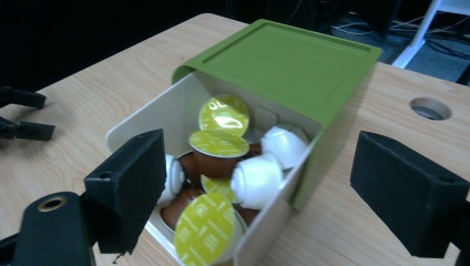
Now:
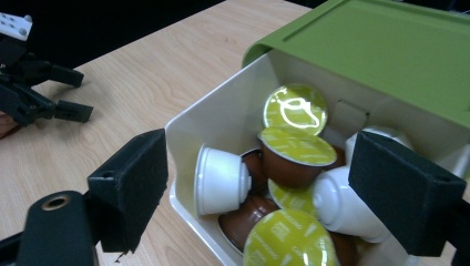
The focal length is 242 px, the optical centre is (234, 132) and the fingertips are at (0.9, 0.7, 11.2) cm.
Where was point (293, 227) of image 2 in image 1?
[210, 206]
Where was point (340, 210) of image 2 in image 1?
[246, 189]
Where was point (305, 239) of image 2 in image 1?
[217, 213]
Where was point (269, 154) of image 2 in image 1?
[195, 152]
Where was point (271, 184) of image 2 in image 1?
[203, 177]
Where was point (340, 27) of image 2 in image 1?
[251, 49]
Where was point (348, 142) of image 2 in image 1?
[262, 138]
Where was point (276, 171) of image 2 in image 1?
[203, 165]
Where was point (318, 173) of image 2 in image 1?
[235, 164]
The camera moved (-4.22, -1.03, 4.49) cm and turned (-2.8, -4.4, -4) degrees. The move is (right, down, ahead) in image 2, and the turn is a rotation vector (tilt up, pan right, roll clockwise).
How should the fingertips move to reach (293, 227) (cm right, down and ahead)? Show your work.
In image 1: (210, 206)
Lens distortion: small
Corrected for the turn = (210, 206) rotated by (2.8, 4.4, 4) degrees = (224, 192)
Shift in x = 224 - 293 = -69 px
Pixels from centre = 224 - 234 = -10 px
Depth = (focal length × move right - pixels from centre × move ahead) / shift = (242 × (-4.22) - (-10) × 4.49) / (-69) = (-1021.24 - (-44.9)) / (-69) = -976.34 / (-69) = 14.1 cm
Right of the camera = (x - centre x) × depth / focal length = (293 - 234) × 14.1 / 242 = 3.4 cm
Down from the camera = (y - centre y) × depth / focal length = (227 - 132) × 14.1 / 242 = 5.5 cm
Offset = (right, down, depth) - fingertips = (3.4, 5.5, 14.1) - (0.9, 0.7, 11.2) = (2.5, 4.8, 2.9) cm
Is that point where the fingertips would close? no
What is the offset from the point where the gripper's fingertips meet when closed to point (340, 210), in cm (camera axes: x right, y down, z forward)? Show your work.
In image 1: (246, 189)
Lens distortion: small
Corrected for the turn = (246, 189) rotated by (2.8, 4.4, 4) degrees = (261, 178)
Shift in x = 261 - 340 = -79 px
Pixels from centre = 261 - 234 = 27 px
Depth = (focal length × move right - pixels from centre × move ahead) / shift = (242 × (-4.22) - 27 × 4.49) / (-79) = (-1021.24 - 121.23) / (-79) = -1142.47 / (-79) = 14.5 cm
Right of the camera = (x - centre x) × depth / focal length = (340 - 234) × 14.5 / 242 = 6.4 cm
Down from the camera = (y - centre y) × depth / focal length = (210 - 132) × 14.5 / 242 = 4.7 cm
Offset = (right, down, depth) - fingertips = (6.4, 4.7, 14.5) - (0.9, 0.7, 11.2) = (5.5, 4.0, 3.3) cm
Is that point where the fingertips would close? no
